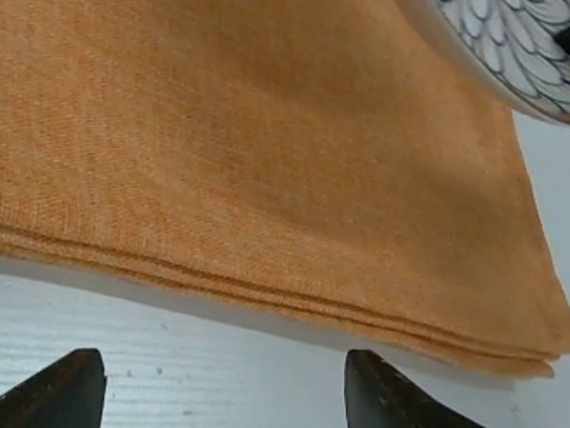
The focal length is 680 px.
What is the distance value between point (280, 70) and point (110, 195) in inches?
6.07

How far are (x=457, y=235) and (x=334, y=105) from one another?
0.111m

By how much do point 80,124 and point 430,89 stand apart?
28.0cm

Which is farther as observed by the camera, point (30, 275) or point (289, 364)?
point (289, 364)

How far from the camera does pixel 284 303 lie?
29.3 cm

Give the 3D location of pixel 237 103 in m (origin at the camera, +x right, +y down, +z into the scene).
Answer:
(-0.024, -0.053, 0.340)

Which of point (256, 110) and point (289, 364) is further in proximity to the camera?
point (256, 110)

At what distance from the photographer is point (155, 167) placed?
28.4 centimetres

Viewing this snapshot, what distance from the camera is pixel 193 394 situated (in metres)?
0.266

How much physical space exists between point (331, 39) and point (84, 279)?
9.12 inches

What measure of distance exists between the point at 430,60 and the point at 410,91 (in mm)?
49

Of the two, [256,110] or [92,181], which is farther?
[256,110]

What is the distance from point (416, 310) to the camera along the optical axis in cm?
34.6

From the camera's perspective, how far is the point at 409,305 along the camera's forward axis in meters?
0.345

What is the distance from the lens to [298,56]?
390 mm

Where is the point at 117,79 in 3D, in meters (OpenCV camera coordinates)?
(-0.071, -0.057, 0.294)

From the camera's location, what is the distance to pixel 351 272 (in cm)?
33.1

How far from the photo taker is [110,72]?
11.51 inches

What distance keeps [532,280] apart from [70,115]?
31.9 cm

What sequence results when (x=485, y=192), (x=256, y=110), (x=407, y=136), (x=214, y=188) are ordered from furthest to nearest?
(x=485, y=192), (x=407, y=136), (x=256, y=110), (x=214, y=188)

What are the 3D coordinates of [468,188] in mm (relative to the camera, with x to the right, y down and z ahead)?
(120, -16, 455)

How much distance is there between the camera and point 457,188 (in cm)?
44.5

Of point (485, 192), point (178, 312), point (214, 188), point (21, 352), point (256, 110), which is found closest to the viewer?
point (21, 352)
